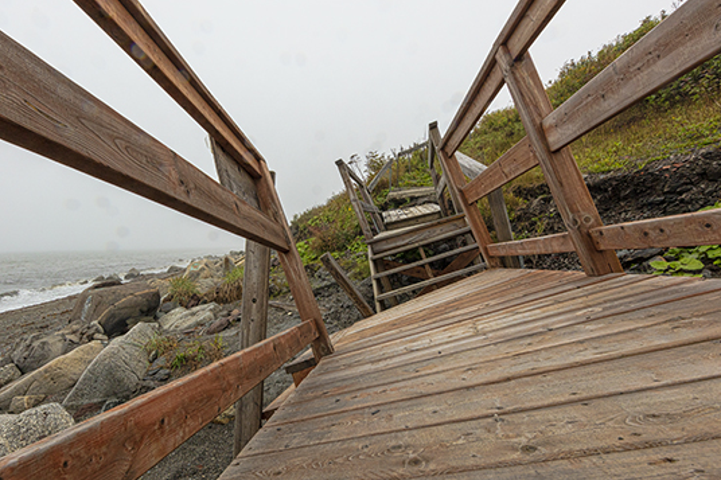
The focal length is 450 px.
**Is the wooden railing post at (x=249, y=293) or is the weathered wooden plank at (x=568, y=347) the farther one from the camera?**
The wooden railing post

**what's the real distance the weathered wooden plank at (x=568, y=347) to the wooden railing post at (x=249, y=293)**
Approx. 0.91 meters

